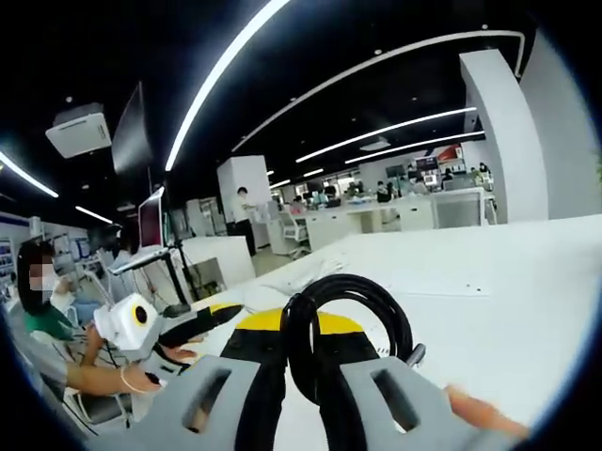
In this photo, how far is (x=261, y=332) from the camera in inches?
3.38

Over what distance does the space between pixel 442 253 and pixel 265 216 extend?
385.0cm

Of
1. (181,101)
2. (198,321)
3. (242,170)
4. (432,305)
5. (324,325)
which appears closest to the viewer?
(324,325)

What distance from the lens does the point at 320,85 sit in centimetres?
241.9

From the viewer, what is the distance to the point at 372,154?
16.108 feet

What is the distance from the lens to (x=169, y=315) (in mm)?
451

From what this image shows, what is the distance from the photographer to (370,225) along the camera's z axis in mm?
3000

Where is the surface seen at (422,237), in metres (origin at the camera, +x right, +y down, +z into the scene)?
(0.558, 0.054, 0.772)

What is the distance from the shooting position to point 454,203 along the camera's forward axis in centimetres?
109.8

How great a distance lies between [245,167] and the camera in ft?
15.622

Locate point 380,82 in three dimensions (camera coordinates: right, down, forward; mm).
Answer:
(1291, -2272, 2351)

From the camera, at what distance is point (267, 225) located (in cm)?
413.2

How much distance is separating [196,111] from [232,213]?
2.921 metres

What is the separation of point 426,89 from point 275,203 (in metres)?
3.773

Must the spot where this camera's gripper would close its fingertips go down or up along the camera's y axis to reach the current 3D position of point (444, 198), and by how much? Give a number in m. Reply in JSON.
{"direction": "up", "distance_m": 0.246}

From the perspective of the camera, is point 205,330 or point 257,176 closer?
point 205,330

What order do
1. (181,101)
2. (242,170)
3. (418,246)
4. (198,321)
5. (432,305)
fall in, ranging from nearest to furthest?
(198,321), (432,305), (418,246), (181,101), (242,170)

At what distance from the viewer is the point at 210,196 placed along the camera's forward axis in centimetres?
528.8

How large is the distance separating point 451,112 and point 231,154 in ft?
17.741

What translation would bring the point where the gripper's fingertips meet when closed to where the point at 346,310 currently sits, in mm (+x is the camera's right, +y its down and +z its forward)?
(94, 134, 275)

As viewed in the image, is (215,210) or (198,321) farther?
(215,210)

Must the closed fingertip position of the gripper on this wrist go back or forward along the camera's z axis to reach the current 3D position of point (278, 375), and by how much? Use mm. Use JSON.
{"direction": "back", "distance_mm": 68}

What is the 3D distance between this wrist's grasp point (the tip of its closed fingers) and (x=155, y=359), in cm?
22.4

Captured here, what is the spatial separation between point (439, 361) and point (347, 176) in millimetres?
5286

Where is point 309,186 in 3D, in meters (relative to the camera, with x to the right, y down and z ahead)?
(0.293, -1.046, 5.291)

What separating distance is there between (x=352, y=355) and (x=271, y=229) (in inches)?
158.20
